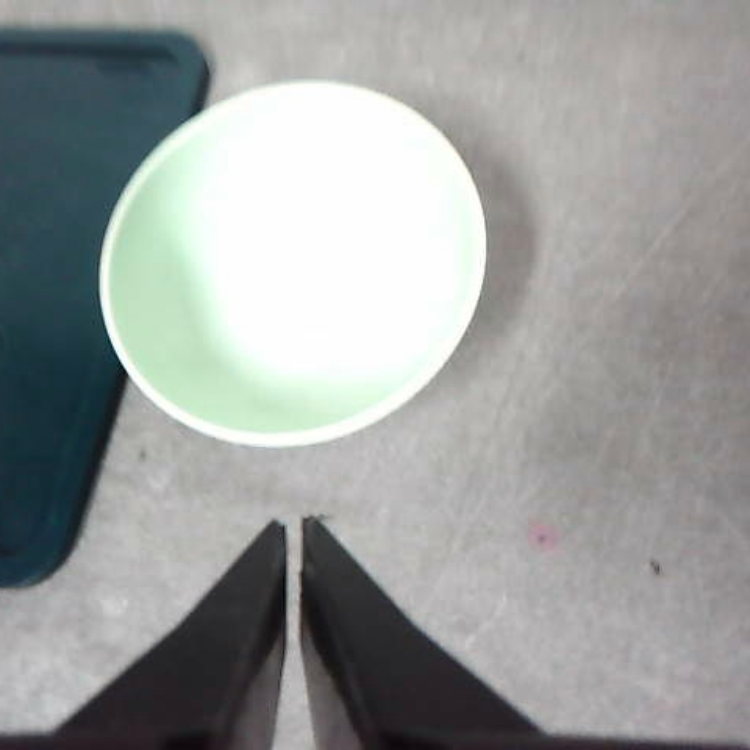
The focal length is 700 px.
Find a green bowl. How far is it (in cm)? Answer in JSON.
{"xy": [294, 257], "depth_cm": 30.9}
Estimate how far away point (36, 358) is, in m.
0.314
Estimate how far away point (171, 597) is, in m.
0.276
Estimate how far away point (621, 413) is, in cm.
26.0
